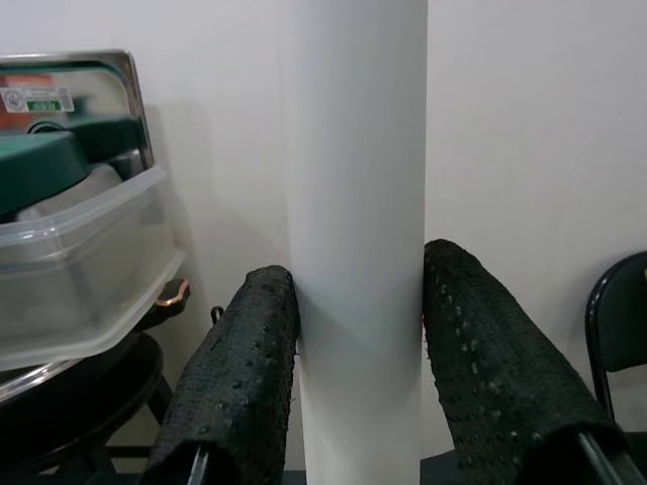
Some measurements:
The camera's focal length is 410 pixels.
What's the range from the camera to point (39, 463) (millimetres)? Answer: It's about 436 mm away.
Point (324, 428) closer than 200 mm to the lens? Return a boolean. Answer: True
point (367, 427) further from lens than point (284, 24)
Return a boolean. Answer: True
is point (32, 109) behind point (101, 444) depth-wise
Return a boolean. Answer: True
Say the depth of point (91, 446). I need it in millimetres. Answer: It's roughly 473 mm from the lens.
